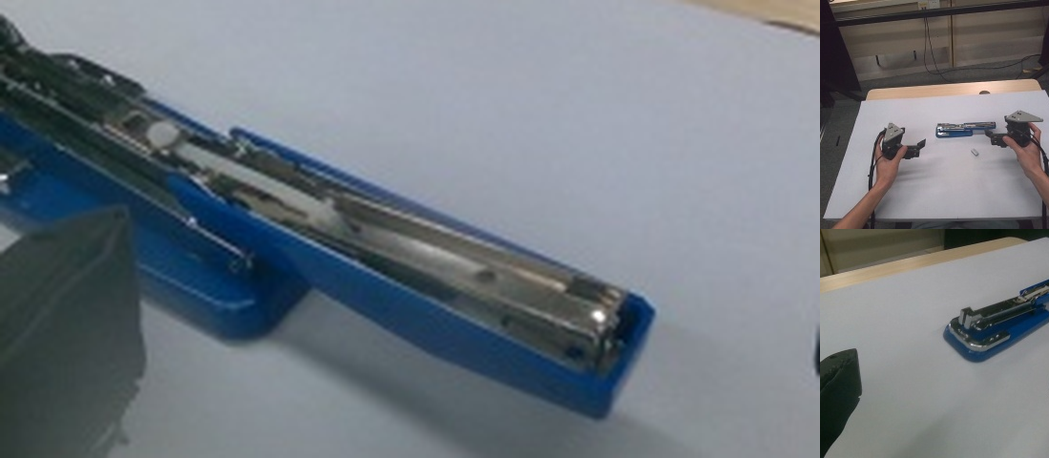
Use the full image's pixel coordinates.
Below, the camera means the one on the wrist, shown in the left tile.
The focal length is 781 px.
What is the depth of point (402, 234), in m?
0.167
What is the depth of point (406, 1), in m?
0.309
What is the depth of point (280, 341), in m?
0.190
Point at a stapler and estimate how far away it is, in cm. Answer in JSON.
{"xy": [280, 227], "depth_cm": 17.3}
